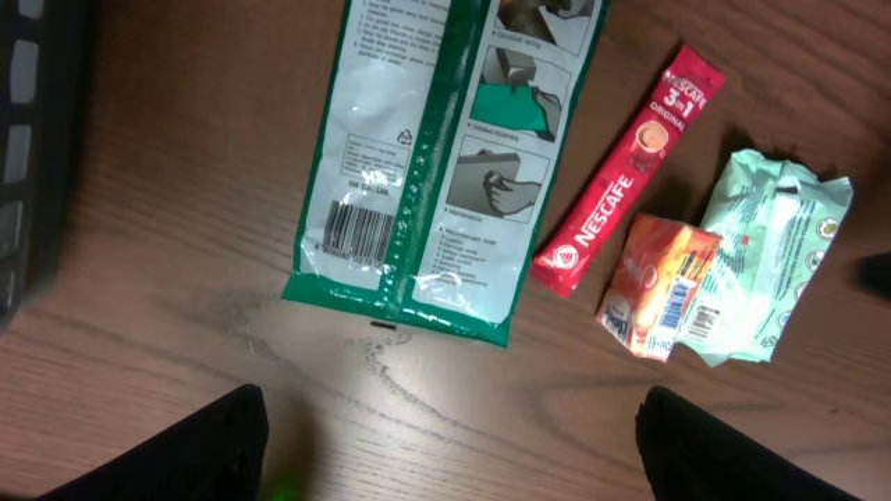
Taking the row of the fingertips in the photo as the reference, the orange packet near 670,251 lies above it.
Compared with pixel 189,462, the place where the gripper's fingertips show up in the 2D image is higher.
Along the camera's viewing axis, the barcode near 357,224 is 10.0in out.
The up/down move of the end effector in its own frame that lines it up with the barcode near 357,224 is 1.0in down.
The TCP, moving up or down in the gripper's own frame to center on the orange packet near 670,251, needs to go 1.2in down.
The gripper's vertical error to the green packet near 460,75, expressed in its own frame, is 2.0in up.
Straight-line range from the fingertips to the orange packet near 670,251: 7.1in.
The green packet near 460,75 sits 9.4in from the camera.
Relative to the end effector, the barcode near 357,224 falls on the left.
